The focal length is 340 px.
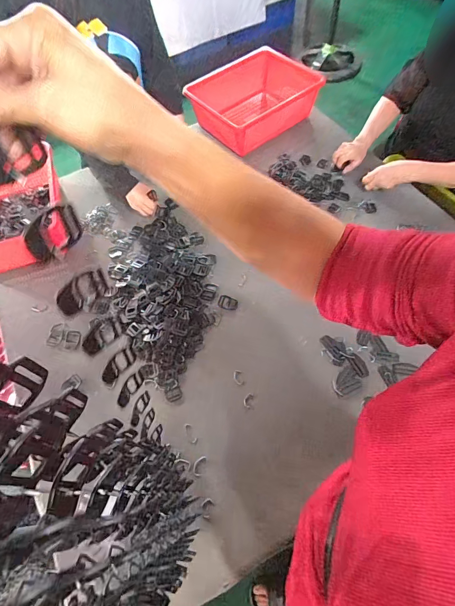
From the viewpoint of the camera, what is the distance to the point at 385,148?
1.243 meters

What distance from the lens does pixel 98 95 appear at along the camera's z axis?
190mm

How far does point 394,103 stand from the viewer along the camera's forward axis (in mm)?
1179

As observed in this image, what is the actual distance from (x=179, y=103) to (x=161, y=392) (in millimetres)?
1023

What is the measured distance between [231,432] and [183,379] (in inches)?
6.44

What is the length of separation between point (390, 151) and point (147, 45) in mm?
881

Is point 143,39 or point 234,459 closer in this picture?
point 234,459

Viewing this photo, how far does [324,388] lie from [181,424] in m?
0.330

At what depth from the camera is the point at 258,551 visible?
2.056ft

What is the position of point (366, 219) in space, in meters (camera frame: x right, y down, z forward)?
(0.435, -0.260, 1.071)

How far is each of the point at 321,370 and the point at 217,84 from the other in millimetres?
1229

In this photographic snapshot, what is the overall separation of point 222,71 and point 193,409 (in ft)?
4.196

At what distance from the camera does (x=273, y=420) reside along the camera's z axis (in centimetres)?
76.0

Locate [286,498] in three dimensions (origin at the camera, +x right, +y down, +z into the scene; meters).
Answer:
(0.117, 0.389, 0.681)

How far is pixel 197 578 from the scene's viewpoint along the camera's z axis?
1.946 ft

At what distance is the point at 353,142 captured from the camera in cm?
119.2

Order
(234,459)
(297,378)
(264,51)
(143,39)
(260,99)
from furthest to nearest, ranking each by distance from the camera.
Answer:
(260,99), (264,51), (143,39), (297,378), (234,459)

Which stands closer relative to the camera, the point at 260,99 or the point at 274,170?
the point at 274,170

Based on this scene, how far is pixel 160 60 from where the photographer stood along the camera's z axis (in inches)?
41.97

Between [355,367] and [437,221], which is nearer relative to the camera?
[355,367]

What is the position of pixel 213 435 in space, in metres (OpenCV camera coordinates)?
(-0.031, 0.289, 0.749)

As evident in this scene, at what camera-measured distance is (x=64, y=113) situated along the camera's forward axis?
18.8 centimetres

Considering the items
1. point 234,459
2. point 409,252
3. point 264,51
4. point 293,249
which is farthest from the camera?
point 264,51
